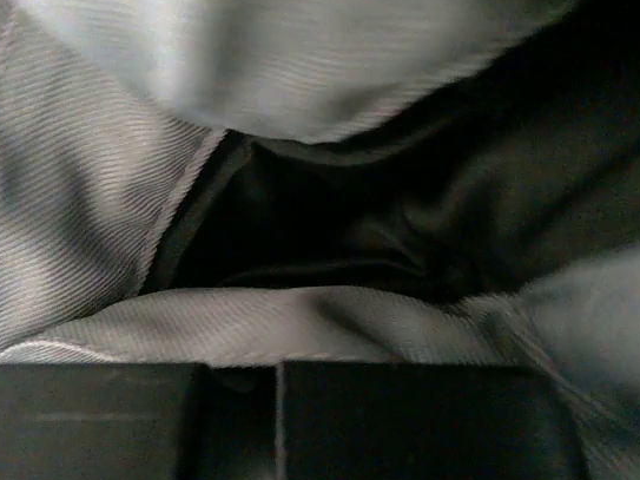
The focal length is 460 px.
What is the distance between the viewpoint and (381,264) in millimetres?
141

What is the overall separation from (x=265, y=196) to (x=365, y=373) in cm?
10.9

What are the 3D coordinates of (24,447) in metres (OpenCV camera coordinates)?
(-0.020, 0.014, 0.031)

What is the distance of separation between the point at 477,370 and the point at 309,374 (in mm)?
12

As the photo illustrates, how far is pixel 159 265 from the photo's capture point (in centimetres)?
13.6

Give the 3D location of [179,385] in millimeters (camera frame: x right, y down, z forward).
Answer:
(-12, 13, 40)

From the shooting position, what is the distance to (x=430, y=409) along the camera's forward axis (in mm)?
32

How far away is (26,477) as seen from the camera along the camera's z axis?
1.16 inches

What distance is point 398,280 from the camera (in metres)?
0.14

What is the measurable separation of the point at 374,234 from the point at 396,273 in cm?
1.4

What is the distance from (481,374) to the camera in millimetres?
34

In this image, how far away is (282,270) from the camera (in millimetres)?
142

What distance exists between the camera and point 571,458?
1.18 inches

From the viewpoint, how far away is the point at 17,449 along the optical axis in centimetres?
3.0

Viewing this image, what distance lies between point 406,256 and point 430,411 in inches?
4.32

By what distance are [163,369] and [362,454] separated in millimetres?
18

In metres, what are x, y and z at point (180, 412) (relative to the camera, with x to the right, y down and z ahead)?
(-0.012, 0.015, 0.040)
